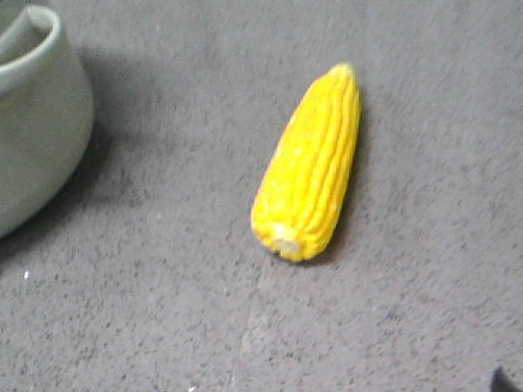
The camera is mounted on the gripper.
The breadth of the yellow corn is about 0.047 metres.
From the look of it, the yellow corn is 0.340 metres from the camera.
